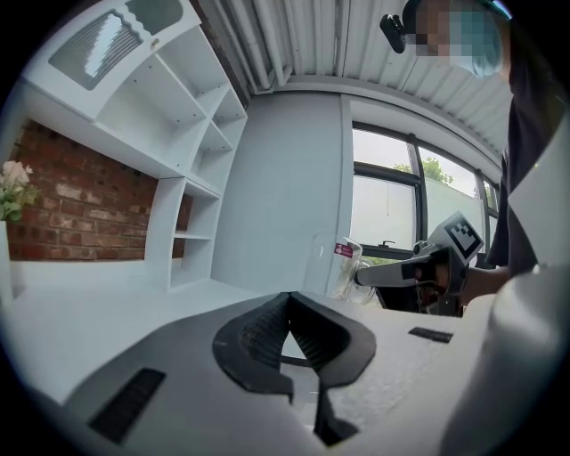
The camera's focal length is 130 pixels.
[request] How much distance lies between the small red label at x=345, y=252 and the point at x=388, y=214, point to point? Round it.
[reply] 140 centimeters
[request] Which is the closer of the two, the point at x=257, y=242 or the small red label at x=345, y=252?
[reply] The small red label at x=345, y=252
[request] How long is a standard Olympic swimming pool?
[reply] 50 metres
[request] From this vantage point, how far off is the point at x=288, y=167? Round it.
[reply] 105 centimeters
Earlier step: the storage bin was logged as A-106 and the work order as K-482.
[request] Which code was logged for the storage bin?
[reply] A-106
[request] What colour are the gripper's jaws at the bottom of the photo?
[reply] Black
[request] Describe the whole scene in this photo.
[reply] A wide fisheye view shows a room with white shelving, a pale wall, windows and a corrugated ceiling. A gripper is in the foreground, and a person wearing a face mask stands on the right near another device with a black and white square marker. Flowers stand at the left edge in front of a brick-patterned surface.
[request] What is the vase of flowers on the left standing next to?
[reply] The vase of flowers is next to the brick-patterned wall.
